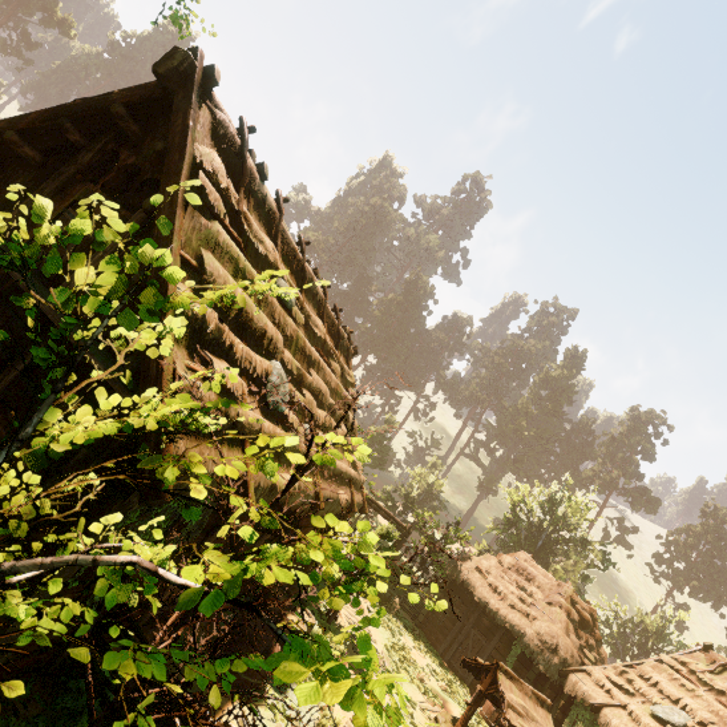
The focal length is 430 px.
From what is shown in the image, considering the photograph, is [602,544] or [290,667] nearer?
[290,667]

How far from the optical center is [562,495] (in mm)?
35528

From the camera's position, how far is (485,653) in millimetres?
19972

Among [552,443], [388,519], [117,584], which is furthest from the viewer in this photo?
[552,443]

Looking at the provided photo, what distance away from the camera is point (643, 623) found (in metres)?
39.2

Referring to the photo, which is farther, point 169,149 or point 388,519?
point 388,519

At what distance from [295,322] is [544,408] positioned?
199ft

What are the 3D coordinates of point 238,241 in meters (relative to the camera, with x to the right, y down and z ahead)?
(-2.17, -2.14, 7.27)

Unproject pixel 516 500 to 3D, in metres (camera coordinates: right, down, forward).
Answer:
(11.82, 10.50, 33.61)

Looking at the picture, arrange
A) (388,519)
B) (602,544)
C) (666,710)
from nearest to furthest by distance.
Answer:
(666,710)
(388,519)
(602,544)

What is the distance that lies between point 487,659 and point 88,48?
105888mm

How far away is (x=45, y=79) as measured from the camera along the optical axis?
239 feet

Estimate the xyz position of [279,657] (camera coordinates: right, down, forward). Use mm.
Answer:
(-350, 1222, 1832)

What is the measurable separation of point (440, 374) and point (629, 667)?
51842mm

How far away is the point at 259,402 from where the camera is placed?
24.7 feet

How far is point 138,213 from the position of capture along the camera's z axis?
6.27 metres

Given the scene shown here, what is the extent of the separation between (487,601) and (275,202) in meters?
20.1

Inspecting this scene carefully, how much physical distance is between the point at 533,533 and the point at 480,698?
26.9 m

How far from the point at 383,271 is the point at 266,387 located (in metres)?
72.8

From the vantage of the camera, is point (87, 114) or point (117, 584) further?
point (87, 114)

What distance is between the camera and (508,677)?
11954mm

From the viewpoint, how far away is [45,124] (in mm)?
6868

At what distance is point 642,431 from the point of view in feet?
195
